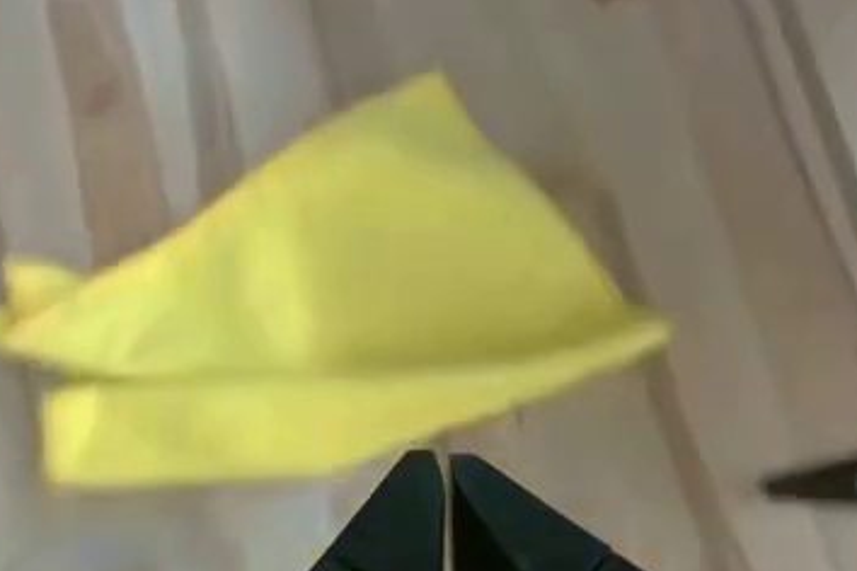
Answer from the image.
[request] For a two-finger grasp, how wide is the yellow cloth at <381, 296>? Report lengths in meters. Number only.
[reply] 0.151
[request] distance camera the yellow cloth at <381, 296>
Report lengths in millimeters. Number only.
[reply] 380
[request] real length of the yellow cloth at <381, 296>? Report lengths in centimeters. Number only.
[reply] 26.4
